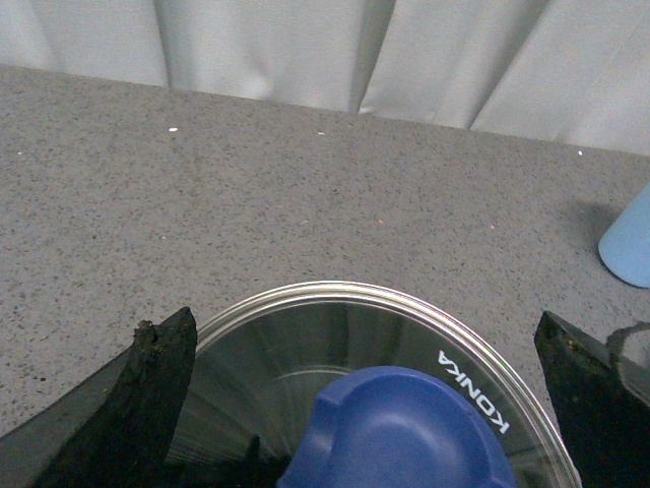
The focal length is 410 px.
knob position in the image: x=401, y=432
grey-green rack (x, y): Not found
